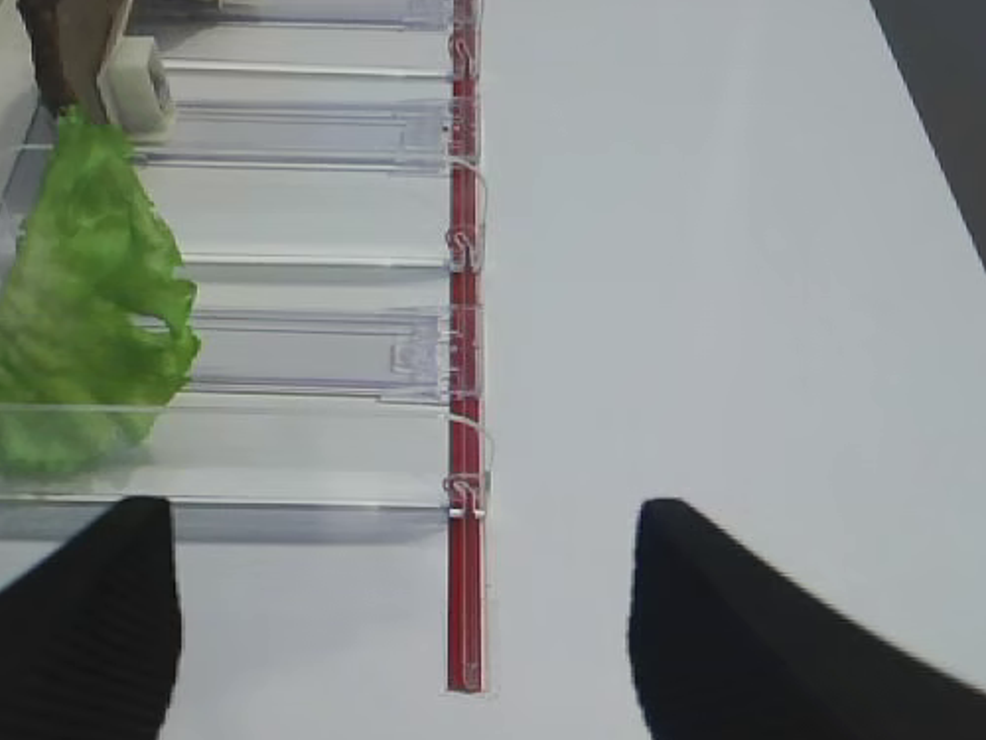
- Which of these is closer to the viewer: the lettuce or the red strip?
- The lettuce
